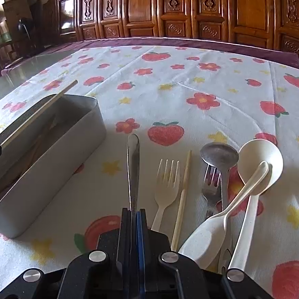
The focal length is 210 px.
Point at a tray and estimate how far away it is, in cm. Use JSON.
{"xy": [66, 169], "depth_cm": 24.3}
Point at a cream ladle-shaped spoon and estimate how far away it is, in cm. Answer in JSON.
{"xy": [263, 165], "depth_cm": 20.3}
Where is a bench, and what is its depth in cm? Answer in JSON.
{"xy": [250, 6], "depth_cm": 75.8}
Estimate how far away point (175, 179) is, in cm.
22.7
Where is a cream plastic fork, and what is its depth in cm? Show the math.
Location: (166, 186)
Opposite edges: (154, 194), (177, 197)
Size in the image = √((177 - 154)² + (197 - 194)²) = 23 px
Real size ≈ 2.4 cm
Depth = focal length · real size / size in the image = 210 · 2.4 / 23 = 21.9 cm
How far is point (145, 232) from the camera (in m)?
0.098
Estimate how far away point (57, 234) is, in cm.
20.0
